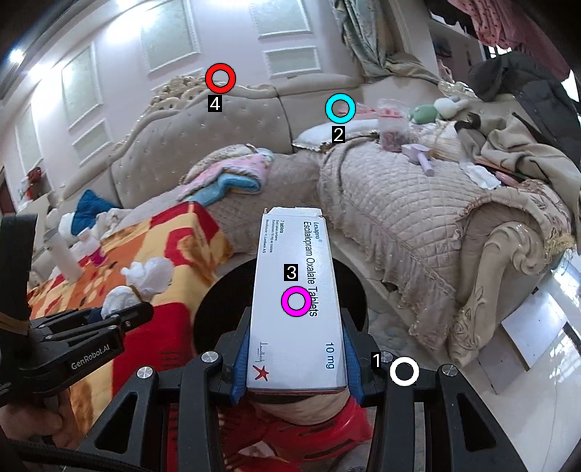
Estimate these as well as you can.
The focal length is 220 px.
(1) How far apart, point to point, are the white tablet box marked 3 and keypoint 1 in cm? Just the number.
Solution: 6.0
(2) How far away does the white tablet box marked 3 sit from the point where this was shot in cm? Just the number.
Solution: 10.8
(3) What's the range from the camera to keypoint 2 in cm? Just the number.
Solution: 152.0
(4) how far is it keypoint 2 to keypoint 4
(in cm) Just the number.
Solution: 102.8
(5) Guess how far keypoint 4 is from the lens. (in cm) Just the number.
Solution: 133.1
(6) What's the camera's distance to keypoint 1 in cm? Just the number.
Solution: 6.5
